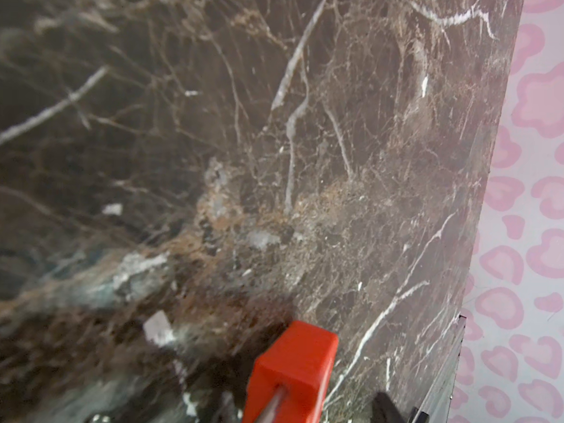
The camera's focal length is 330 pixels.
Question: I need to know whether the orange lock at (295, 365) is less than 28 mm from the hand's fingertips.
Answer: yes

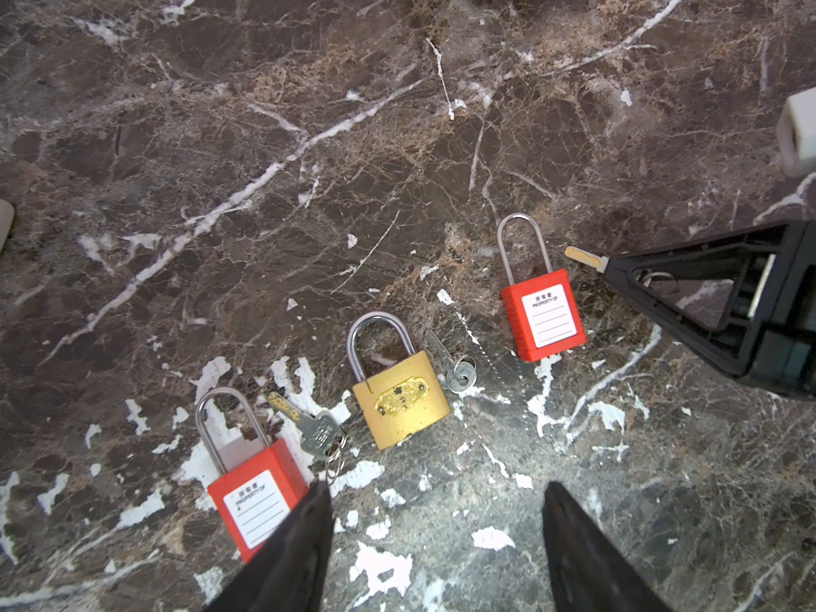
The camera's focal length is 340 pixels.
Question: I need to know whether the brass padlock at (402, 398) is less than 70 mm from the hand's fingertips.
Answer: no

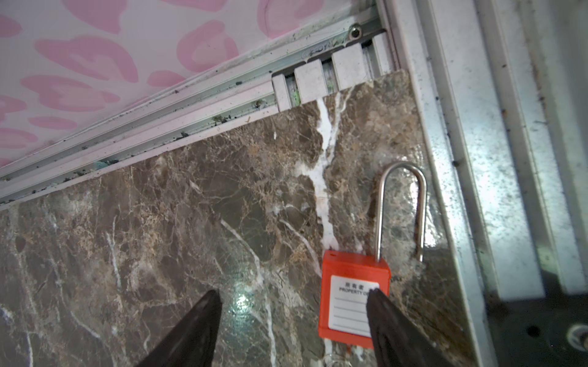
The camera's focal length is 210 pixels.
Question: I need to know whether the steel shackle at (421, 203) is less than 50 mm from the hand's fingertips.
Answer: no

